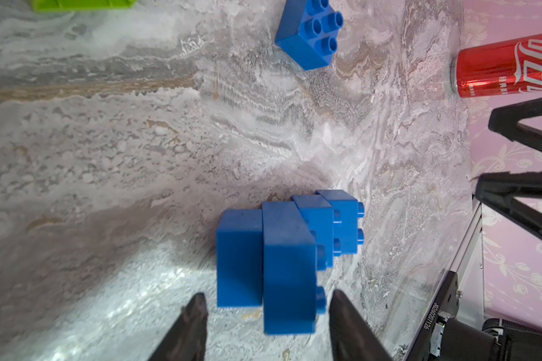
The red soda can: how far in front of the fingers, along the direction the hand points? 271mm
In order to align with the square blue lego brick @ (311, 25), should the arm translate left or right? right
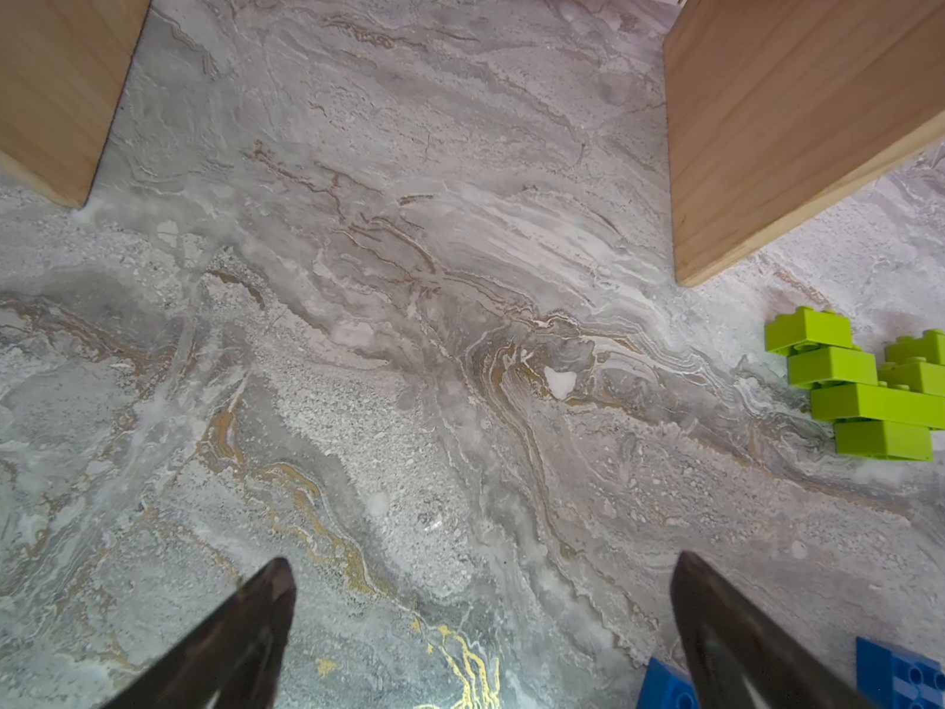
The blue brick @ (900, 677): how far in front of the fingers, along the direction the hand points? 57mm
In order to align with the small square green brick @ (810, 328), should the arm translate left or right? right
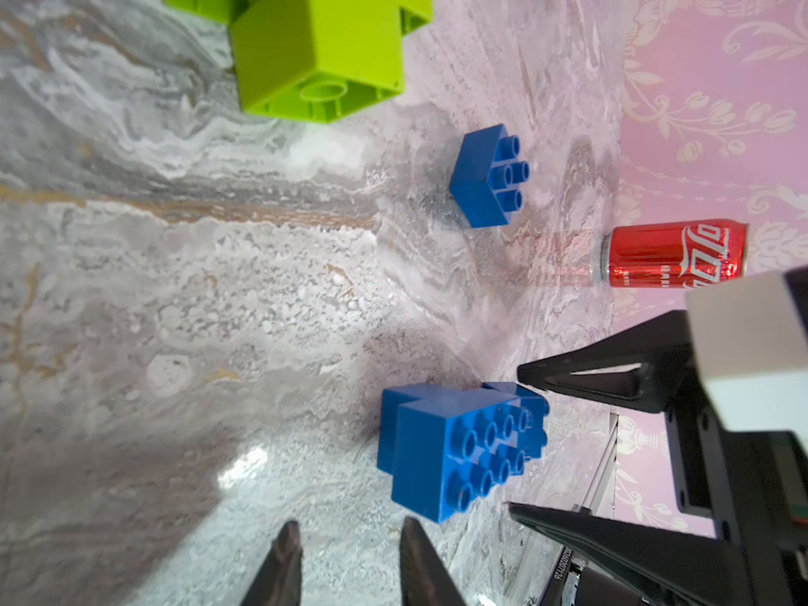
The small blue brick @ (531, 443): how far in front of the fingers, along the direction the hand points? 66mm
In order to align with the square blue lego brick @ (491, 171), should the arm translate left or right? right
